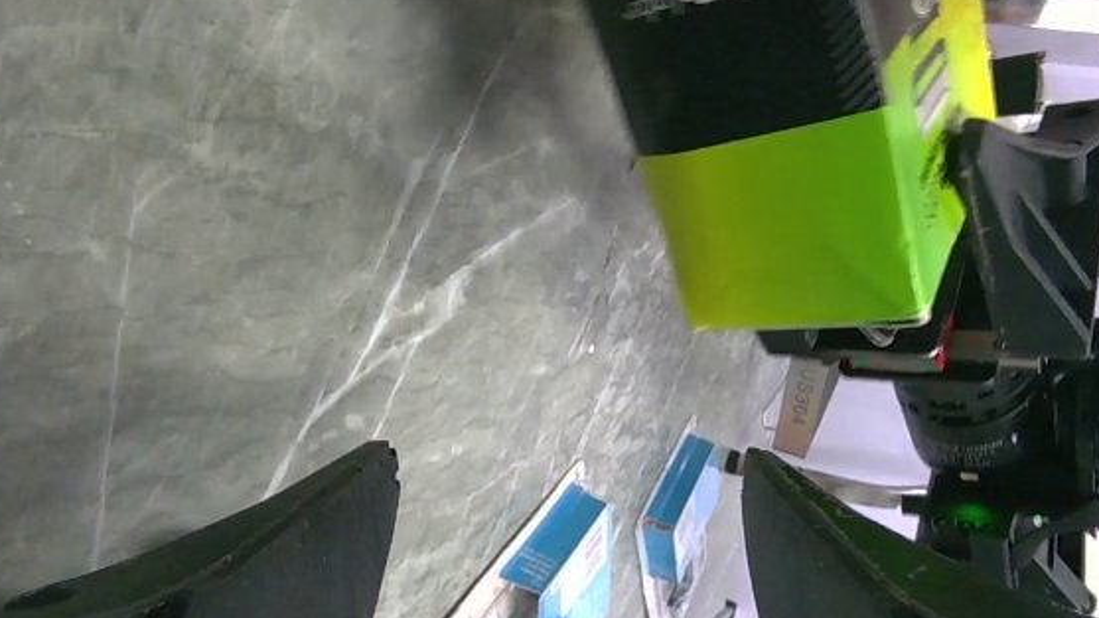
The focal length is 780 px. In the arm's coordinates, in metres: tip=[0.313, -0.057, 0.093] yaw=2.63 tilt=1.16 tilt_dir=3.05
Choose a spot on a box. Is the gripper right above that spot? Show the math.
Box: pixel (792, 36)
Spot straight below the gripper: (247, 367)
Error right in the image ≈ 0.041 m
Error up in the image ≈ 0.074 m
Image right, in the arm's axes = (cos(yaw), sin(yaw)) = (cos(2.63), sin(2.63)) = (-0.872, 0.490)
Image up, in the arm's axes = (-sin(yaw), cos(yaw)) = (-0.490, -0.872)
Move = error right × image right + error up × image up = 0.041 × (-0.872, 0.490) + 0.074 × (-0.490, -0.872) = (-0.072, -0.044) m
New position = tip + move = (0.313, -0.057) + (-0.072, -0.044) = (0.241, -0.101) m
Distance to move = √((-0.072)² + (-0.044)²) = 0.084 m
Lined up (within 0.02 m)? 0.084 ≥ 0.02, so no
